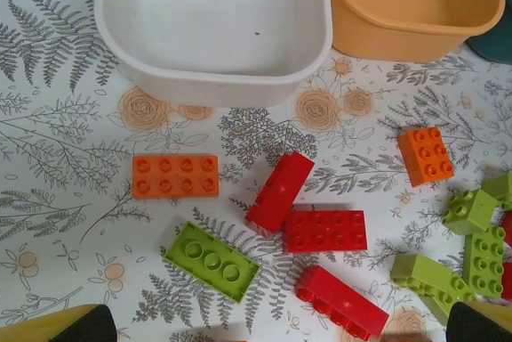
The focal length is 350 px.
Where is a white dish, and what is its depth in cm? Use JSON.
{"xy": [227, 43], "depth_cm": 30.5}
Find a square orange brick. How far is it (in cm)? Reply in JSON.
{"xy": [422, 147], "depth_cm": 30.1}
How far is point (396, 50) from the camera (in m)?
0.309
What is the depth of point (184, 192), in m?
0.260
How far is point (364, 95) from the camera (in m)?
0.324
